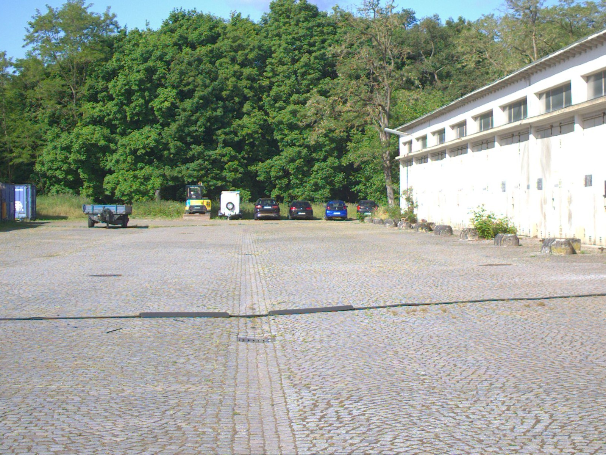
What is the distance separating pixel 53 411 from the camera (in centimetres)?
959

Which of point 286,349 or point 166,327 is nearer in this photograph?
point 286,349

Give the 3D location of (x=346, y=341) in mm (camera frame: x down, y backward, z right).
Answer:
(1248, -14344, 483)

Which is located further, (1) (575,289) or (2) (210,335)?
(1) (575,289)

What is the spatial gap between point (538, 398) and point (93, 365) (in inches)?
177

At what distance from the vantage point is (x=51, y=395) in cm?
1032

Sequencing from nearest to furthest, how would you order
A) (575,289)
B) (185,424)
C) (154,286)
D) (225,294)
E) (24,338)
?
(185,424) → (24,338) → (575,289) → (225,294) → (154,286)

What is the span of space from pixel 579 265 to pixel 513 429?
17.3 metres

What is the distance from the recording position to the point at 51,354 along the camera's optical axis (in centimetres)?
1306

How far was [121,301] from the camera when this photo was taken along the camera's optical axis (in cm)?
1942

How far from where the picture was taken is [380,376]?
1144cm

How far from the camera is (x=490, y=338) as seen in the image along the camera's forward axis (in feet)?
45.7

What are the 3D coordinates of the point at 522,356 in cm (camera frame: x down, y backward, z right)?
(121, -1226, 208)

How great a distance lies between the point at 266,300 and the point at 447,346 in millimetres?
7224

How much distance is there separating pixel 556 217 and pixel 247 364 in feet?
102

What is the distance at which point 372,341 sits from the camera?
1424 cm

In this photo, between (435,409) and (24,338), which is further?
(24,338)

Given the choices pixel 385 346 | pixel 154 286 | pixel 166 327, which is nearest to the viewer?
pixel 385 346

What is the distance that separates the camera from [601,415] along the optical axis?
8944 mm

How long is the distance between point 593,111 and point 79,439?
101ft

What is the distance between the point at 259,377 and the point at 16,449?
12.8 feet

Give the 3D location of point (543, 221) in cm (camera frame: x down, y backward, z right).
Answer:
(-20, -4354, 807)

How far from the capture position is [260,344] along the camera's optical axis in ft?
47.5
